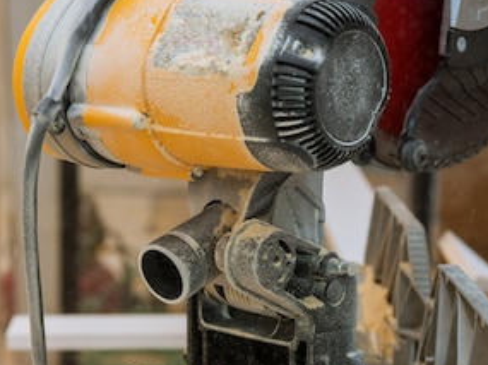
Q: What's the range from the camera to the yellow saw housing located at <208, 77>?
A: Approximately 1.127 m.
